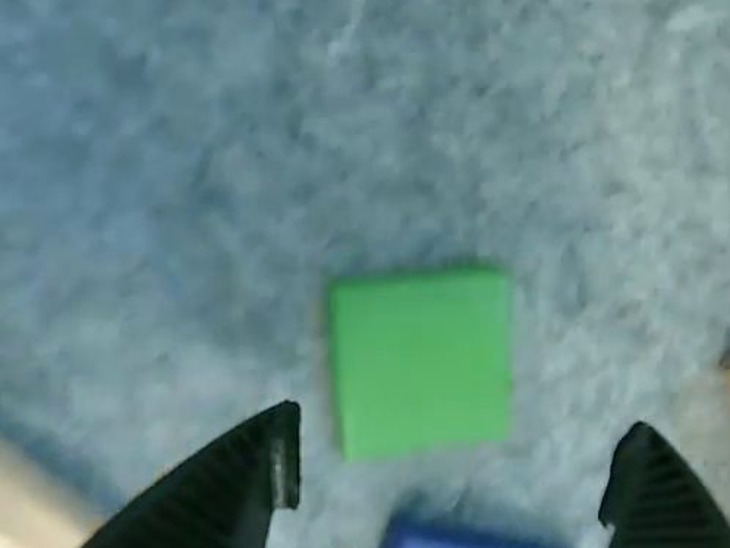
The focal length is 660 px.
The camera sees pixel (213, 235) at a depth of 12.3 centimeters.
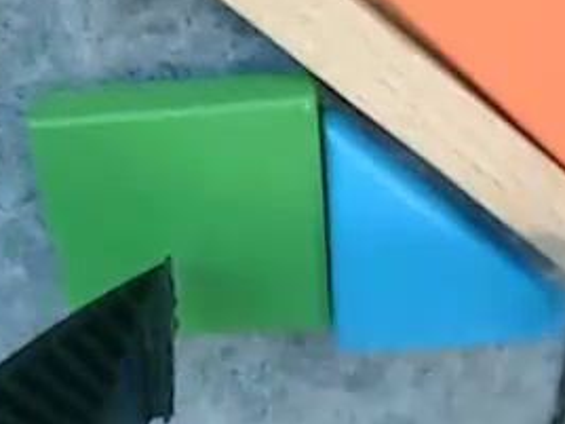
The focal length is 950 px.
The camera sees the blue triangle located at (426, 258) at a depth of 12.5 centimeters.
